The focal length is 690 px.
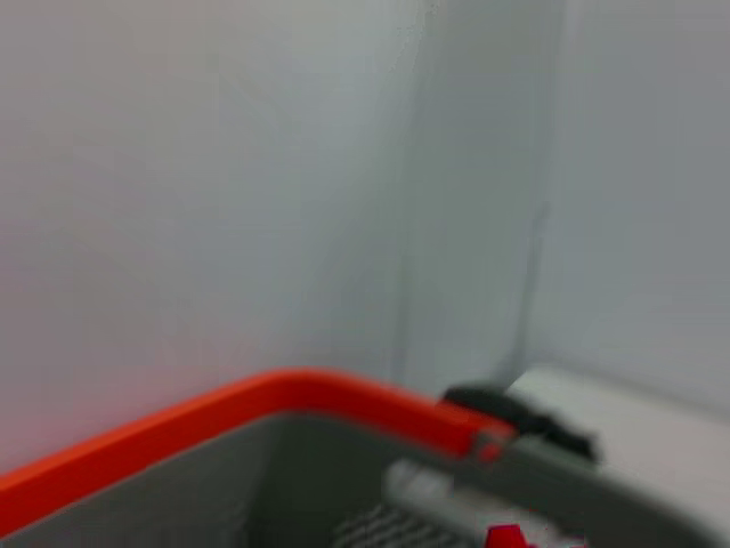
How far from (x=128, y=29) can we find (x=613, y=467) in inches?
22.36

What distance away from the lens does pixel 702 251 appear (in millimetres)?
778

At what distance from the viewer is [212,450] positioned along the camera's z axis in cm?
35.7

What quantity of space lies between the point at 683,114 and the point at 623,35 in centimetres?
11.0

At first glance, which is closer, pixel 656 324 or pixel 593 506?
pixel 593 506

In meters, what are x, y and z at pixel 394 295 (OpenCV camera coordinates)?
(0.028, 0.013, 0.532)

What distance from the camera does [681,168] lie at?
0.77 m

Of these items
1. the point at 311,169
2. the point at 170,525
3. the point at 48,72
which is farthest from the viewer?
the point at 311,169

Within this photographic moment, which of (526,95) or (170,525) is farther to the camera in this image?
(526,95)

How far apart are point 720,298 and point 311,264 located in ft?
1.82

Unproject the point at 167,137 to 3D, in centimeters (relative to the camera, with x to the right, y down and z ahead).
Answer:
(-8.6, -6.3, 31.3)

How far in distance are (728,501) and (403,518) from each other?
38.0 centimetres

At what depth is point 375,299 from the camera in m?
0.51

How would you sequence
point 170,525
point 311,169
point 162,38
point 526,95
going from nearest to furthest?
point 162,38 < point 170,525 < point 311,169 < point 526,95

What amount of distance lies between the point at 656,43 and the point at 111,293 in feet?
2.23

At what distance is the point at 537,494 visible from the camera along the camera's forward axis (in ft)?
1.11

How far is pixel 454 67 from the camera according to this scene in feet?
1.77

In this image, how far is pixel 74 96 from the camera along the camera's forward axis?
0.889 ft

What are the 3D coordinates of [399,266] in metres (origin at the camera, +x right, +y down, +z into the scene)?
(0.032, -0.009, 0.530)

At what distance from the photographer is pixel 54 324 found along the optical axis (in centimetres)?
28.6

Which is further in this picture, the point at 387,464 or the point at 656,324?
the point at 656,324

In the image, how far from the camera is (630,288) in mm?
831

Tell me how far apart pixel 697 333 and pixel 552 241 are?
0.19 m
